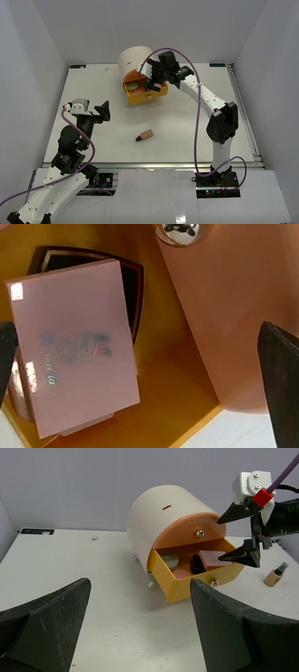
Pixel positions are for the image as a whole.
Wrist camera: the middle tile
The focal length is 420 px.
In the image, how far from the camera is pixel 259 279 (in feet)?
0.482

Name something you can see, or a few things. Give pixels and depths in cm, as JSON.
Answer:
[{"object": "black compact", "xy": [133, 278], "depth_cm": 24.7}, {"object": "pink rectangular compact", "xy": [74, 347], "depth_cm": 20.3}]

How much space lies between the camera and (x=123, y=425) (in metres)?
0.239

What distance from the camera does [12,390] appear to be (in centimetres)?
19.1

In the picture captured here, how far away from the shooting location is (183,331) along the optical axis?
0.279m

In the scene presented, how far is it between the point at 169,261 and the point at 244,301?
4.2 centimetres

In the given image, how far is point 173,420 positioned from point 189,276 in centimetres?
8.5

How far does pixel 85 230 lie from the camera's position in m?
0.243

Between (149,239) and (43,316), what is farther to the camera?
(149,239)

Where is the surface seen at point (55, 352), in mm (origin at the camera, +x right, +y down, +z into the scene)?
(-43, 7, 198)

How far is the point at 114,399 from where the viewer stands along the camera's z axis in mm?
222

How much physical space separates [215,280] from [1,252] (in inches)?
4.79

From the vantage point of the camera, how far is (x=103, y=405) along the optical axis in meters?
0.219

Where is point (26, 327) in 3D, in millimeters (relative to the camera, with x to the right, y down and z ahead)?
(-54, -4, 186)

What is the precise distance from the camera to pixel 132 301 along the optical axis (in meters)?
0.249

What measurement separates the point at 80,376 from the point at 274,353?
0.347 feet

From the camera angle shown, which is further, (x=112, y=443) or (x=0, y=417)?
(x=0, y=417)
